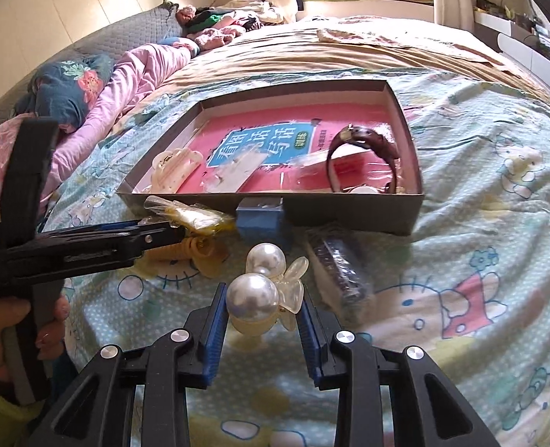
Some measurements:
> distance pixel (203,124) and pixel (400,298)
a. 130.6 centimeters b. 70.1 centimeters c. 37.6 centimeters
c.
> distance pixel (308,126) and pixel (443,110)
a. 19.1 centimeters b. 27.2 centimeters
a.
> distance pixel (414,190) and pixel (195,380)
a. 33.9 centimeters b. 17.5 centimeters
b.
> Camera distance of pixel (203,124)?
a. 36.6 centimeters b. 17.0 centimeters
a.
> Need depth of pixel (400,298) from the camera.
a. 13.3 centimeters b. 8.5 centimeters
a.
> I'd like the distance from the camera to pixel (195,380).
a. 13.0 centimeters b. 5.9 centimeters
b.
